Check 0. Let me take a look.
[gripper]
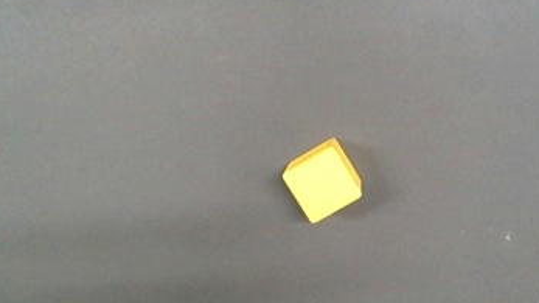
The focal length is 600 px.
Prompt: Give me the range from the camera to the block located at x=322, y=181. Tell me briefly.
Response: The block located at x=322, y=181 has a depth from the camera of 51.3 centimetres.

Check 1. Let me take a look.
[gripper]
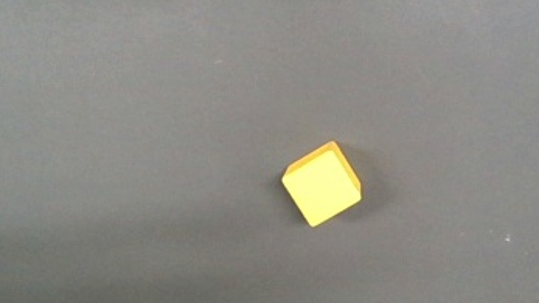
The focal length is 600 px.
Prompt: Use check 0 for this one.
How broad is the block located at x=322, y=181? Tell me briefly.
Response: The block located at x=322, y=181 is roughly 6.0 centimetres across.

